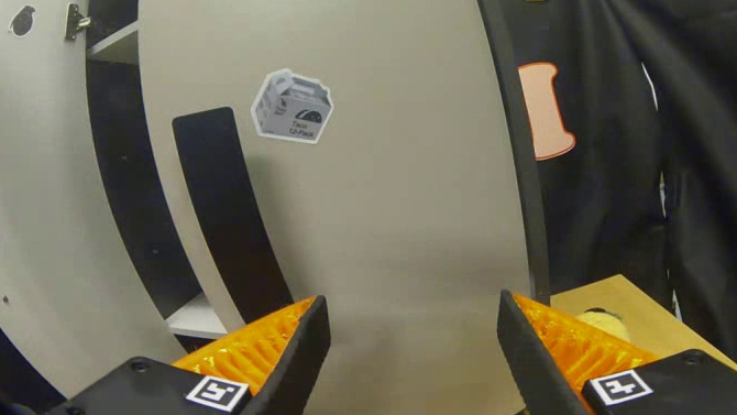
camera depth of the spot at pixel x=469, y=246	26.8 cm
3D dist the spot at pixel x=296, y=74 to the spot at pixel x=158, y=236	40.8 cm
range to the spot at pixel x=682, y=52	55.4 cm
